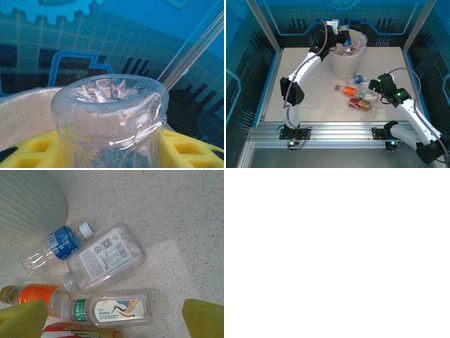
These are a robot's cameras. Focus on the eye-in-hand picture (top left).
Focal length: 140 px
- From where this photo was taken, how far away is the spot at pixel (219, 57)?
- 0.525m.
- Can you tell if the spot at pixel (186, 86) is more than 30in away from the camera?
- No.
